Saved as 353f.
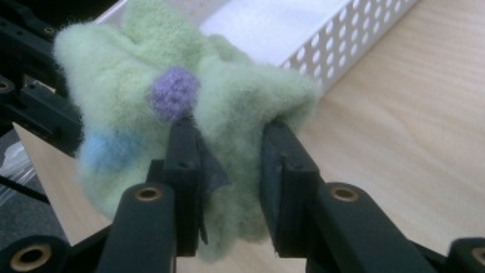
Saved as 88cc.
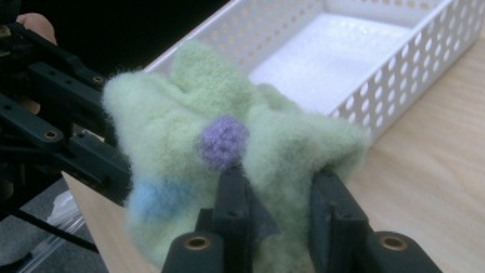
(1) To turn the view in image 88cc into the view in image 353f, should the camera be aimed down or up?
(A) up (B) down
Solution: (B)
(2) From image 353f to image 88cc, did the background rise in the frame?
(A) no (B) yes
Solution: (A)
